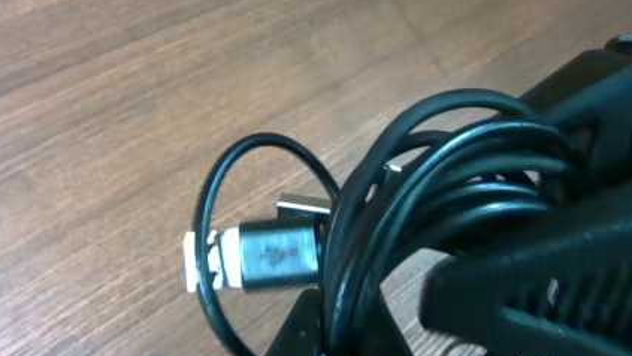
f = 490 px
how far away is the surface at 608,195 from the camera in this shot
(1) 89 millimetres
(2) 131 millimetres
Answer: 1
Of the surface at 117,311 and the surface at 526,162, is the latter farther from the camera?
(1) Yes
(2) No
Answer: 2
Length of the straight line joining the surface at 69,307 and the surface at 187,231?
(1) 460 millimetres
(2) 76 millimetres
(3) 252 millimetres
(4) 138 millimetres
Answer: 2
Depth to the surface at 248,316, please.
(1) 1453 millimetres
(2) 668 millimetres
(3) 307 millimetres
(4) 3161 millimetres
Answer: 3
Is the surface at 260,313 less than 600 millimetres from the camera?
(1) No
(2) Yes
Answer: 2
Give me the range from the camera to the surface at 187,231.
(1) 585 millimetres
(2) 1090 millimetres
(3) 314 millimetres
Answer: 3
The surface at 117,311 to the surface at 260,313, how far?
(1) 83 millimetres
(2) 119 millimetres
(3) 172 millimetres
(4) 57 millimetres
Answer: 1
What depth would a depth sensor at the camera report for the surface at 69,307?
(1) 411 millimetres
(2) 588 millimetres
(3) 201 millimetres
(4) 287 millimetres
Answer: 4
